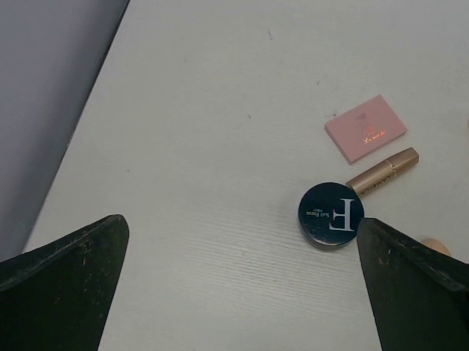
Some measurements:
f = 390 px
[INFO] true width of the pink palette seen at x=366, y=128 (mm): 51
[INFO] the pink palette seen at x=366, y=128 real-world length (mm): 73
